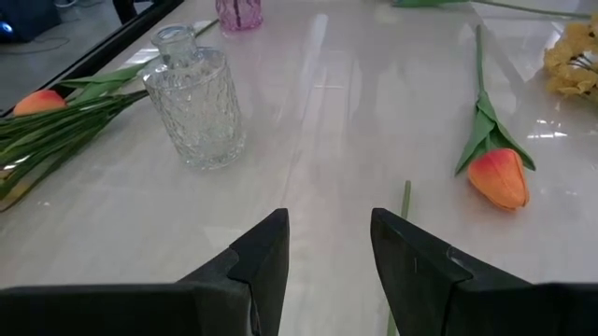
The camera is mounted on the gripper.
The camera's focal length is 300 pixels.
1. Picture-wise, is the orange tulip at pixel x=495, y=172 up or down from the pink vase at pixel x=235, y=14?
Down.
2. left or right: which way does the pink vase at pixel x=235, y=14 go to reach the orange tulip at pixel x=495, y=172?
Right.
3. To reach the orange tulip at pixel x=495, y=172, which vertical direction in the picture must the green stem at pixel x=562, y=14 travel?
Down.
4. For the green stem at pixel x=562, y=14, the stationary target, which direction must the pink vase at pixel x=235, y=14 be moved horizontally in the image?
Right.
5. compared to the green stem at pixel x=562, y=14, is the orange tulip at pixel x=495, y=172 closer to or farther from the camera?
Closer.
